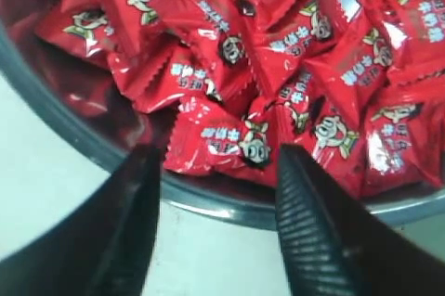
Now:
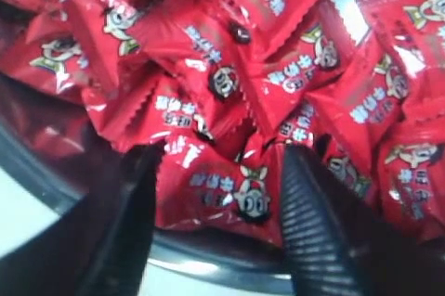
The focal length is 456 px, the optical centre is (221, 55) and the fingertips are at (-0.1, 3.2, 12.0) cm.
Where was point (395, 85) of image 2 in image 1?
[381, 55]
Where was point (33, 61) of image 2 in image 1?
[66, 29]
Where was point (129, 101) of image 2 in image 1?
[148, 67]
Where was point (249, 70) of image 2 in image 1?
[254, 40]
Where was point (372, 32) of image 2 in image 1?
[362, 9]
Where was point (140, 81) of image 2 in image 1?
[158, 49]
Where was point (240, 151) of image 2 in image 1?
[245, 111]
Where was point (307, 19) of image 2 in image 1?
out of view
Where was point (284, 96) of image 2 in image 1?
[284, 63]
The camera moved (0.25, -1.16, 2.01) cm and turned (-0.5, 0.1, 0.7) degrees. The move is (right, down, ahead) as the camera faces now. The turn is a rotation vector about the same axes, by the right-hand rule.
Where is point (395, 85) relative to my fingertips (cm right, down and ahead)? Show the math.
Match in image 1: (381, 55)
Lens distortion: small
Corrected for the turn = (381, 55) rotated by (0.5, -0.1, -0.7) degrees = (380, 49)
Parallax in y = 49 − 85 = -36 px
Pixels from centre = 49 − 55 = -6 px
Depth = (focal length × move down − pixels from centre × move ahead) / parallax = (456 × (-1.16) − (-6) × 2.01) / (-36) = (-528.96 − (-12.06)) / (-36) = -516.9 / (-36) = 14.4 cm
Right of the camera = (x − centre x) × depth / focal length = (395 − 221) × 14.4 / 456 = 5.5 cm
Down from the camera = (y − centre y) × depth / focal length = (85 − 55) × 14.4 / 456 = 0.9 cm
Offset = (right, down, depth) − fingertips = (5.5, 0.9, 14.4) − (-0.1, 3.2, 12.0) = (5.6, -2.3, 2.4) cm
Between the fingers? no
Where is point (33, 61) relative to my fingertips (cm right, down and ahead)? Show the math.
Match in image 1: (66, 29)
Lens distortion: small
Corrected for the turn = (66, 29) rotated by (0.5, -0.1, -0.7) degrees = (65, 27)
Parallax in y = 27 − 61 = -34 px
Pixels from centre = 27 − 55 = -28 px
Depth = (focal length × move down − pixels from centre × move ahead) / parallax = (456 × (-1.16) − (-28) × 2.01) / (-34) = (-528.96 − (-56.28)) / (-34) = -472.68 / (-34) = 13.9 cm
Right of the camera = (x − centre x) × depth / focal length = (33 − 221) × 13.9 / 456 = -5.7 cm
Down from the camera = (y − centre y) × depth / focal length = (61 − 55) × 13.9 / 456 = 0.2 cm
Offset = (right, down, depth) − fingertips = (-5.7, 0.2, 13.9) − (-0.1, 3.2, 12.0) = (-5.6, -3.0, 1.9) cm
Between the fingers? no
